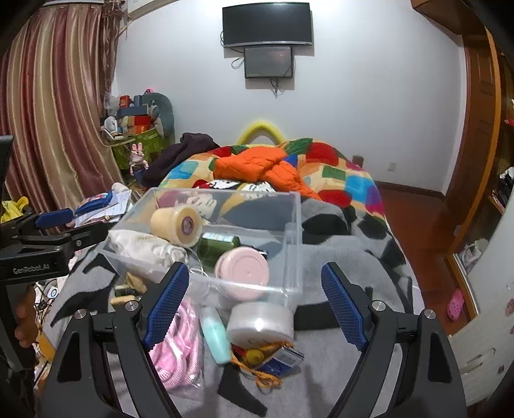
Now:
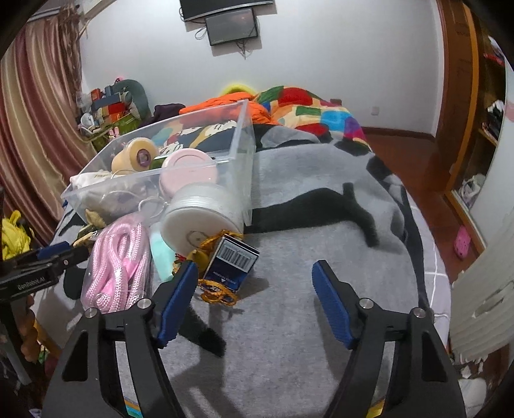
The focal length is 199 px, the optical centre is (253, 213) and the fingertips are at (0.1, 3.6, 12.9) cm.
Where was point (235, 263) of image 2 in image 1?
[286, 362]
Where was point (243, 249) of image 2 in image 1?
[294, 356]
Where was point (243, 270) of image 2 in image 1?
[290, 366]
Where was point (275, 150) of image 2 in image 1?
[315, 248]
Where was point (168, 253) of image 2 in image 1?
[221, 340]
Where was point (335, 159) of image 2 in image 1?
[363, 263]
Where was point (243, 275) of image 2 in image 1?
[288, 368]
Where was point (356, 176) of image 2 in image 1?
[377, 281]
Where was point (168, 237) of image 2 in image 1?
[231, 337]
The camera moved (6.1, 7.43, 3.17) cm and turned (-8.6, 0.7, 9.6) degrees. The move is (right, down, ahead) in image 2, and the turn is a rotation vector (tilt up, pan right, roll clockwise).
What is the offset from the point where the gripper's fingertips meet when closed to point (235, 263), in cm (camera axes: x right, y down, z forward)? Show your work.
In image 1: (286, 362)
Lens distortion: too large to triangulate
Depth ≈ 13.2 cm
Right of the camera = (x - centre x) * depth / focal length = (235 - 253) * 13.2 / 199 = -1.2 cm
Down from the camera = (y - centre y) * depth / focal length = (263 - 213) * 13.2 / 199 = 3.3 cm
Offset = (right, down, depth) - fingertips = (-1.2, 3.3, 13.2) - (0.1, 3.6, 12.9) = (-1.3, -0.3, 0.3) cm
Between the fingers? yes
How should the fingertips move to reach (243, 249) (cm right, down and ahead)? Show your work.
In image 1: (294, 356)
Lens distortion: too large to triangulate
Depth ≈ 13.0 cm
Right of the camera = (x - centre x) * depth / focal length = (243 - 253) * 13.0 / 199 = -0.7 cm
Down from the camera = (y - centre y) * depth / focal length = (249 - 213) * 13.0 / 199 = 2.4 cm
Offset = (right, down, depth) - fingertips = (-0.7, 2.4, 13.0) - (0.1, 3.6, 12.9) = (-0.8, -1.2, 0.1) cm
Between the fingers? maybe
